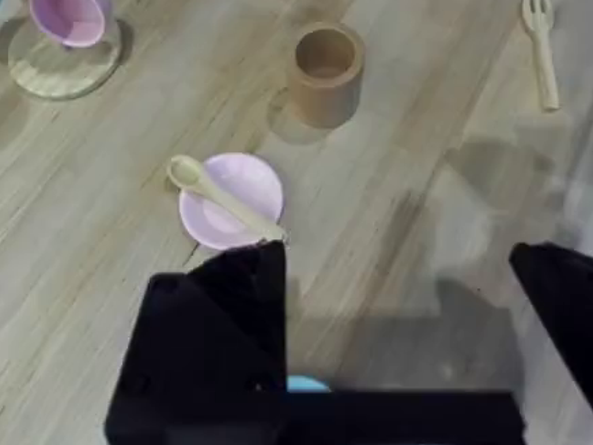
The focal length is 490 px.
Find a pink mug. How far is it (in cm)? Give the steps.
Location: (68, 6)
Edges: (29, 8), (109, 8)
Apparent span = 109 - 29 = 80 px
True span ≈ 5.9 cm
Distance from the camera = focal length × true span / apparent span = 490 × 5.9 / 80 = 36.1 cm
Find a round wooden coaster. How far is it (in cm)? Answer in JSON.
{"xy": [60, 67], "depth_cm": 42.8}
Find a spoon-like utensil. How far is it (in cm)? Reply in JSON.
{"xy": [223, 200], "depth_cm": 37.1}
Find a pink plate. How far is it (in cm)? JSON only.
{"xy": [248, 183], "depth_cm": 38.5}
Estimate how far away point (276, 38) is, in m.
0.44
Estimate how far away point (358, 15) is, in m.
0.44
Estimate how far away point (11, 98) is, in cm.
43.1
